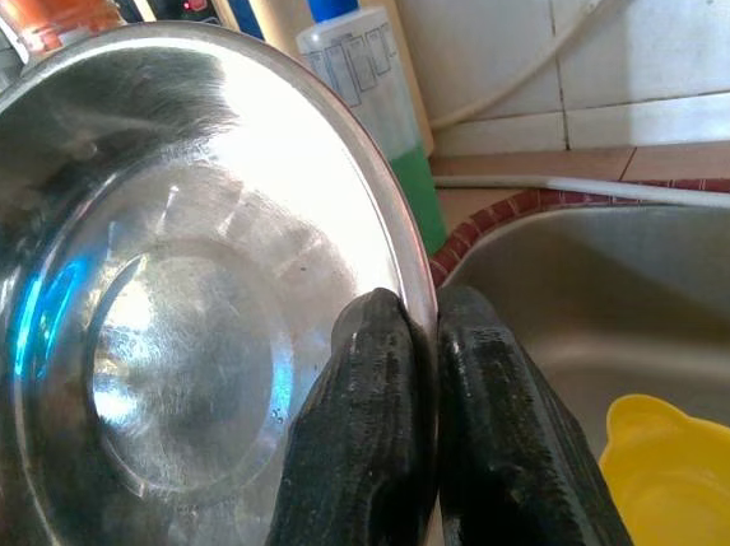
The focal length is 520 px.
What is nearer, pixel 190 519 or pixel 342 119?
pixel 342 119

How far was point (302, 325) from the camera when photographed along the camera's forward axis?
0.130m

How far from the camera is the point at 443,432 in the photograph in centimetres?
7.3

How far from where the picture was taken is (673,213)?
0.352 metres

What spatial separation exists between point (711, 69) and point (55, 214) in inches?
16.94

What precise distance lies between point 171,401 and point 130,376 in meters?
0.020

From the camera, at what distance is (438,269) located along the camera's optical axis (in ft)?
1.259

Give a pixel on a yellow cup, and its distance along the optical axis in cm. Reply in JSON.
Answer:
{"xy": [686, 493], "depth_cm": 33.3}

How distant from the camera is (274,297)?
0.136 meters

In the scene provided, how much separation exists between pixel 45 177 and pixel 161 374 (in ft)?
0.234

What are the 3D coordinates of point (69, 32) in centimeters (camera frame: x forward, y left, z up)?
(33.5, 19.2, 15.7)

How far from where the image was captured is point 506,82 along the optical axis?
46.0 cm

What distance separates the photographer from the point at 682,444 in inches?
13.22

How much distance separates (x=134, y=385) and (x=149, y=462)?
24 mm

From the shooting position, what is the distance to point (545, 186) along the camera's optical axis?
413mm

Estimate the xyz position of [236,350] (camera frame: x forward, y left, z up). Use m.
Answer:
(0.140, 0.035, -0.021)

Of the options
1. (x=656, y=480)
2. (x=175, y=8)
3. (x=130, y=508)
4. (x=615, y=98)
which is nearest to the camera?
(x=130, y=508)

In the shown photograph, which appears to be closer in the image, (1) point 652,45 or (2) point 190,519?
(2) point 190,519
